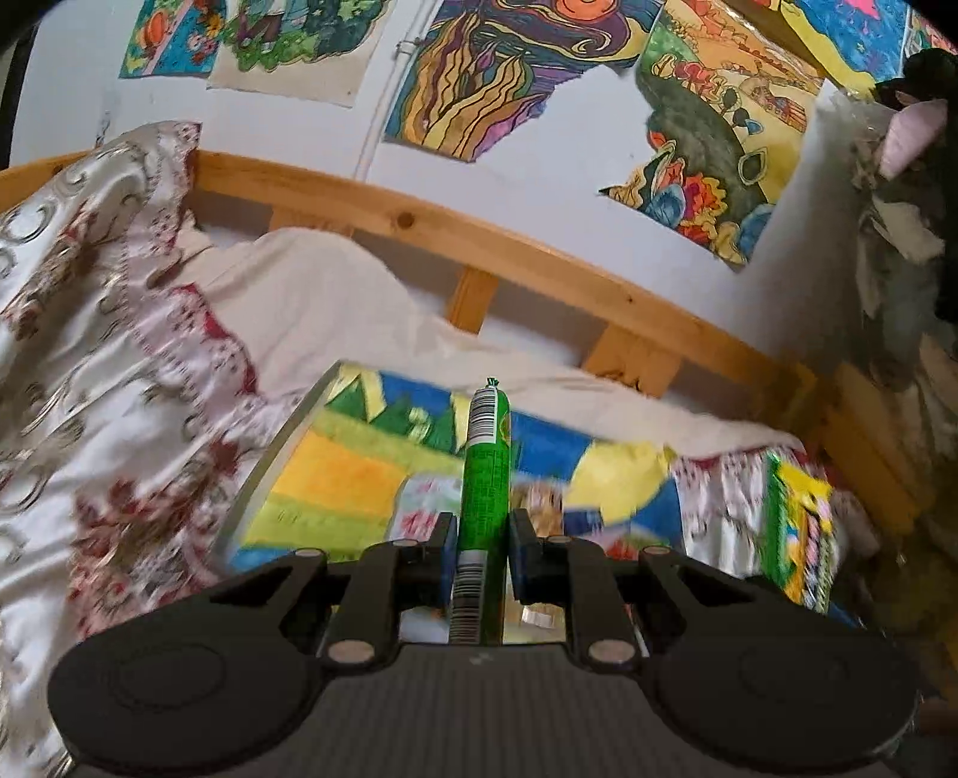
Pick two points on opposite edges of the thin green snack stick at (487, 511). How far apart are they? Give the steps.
Actual size ≈ 1.6 cm
Edges: (460, 510), (507, 513)
Size in the image = √((507 - 460)² + (513 - 510)²) = 47 px
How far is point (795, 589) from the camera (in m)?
0.150
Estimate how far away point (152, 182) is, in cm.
33.3
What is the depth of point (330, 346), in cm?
44.5
